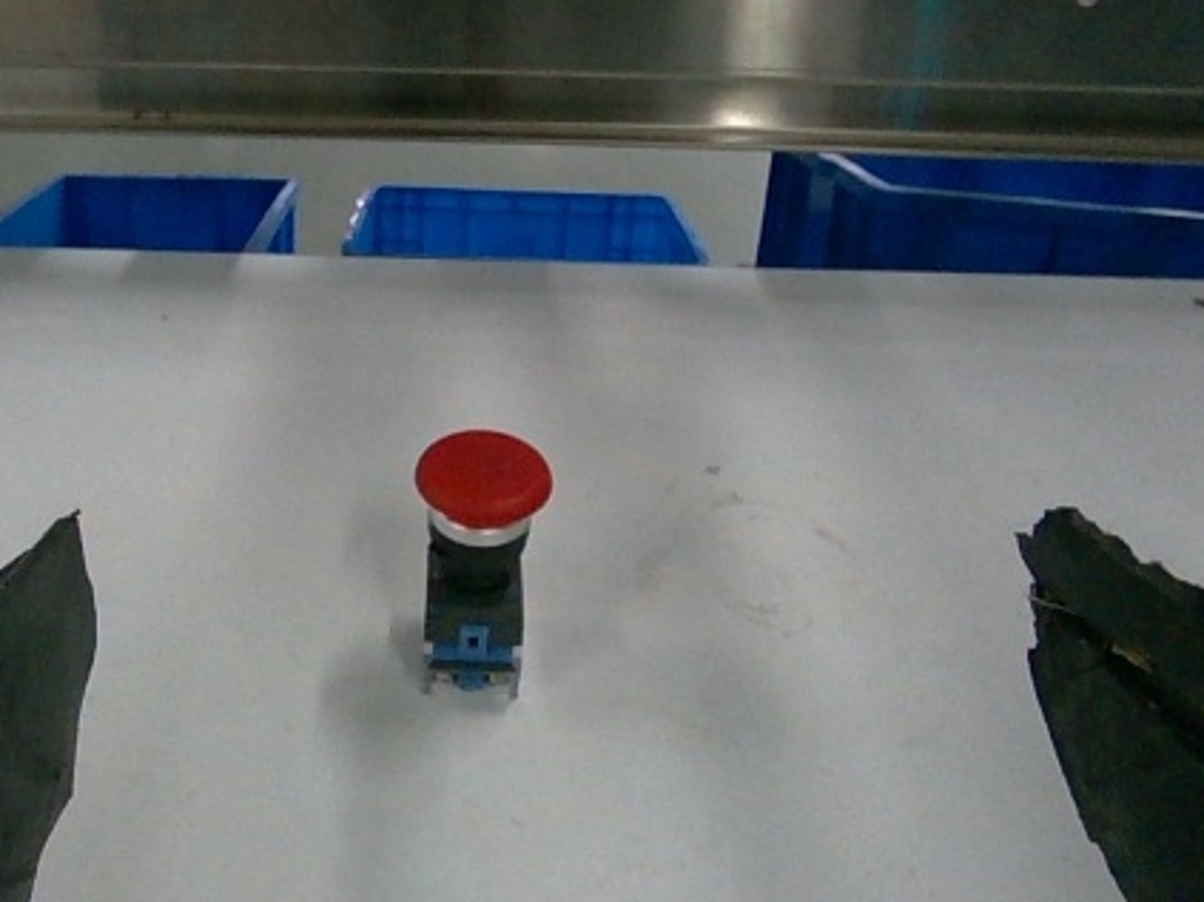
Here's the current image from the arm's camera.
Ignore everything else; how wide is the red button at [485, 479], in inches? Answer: Probably around 1.5 inches.
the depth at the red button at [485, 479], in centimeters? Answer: Looks like 32.0 centimeters.
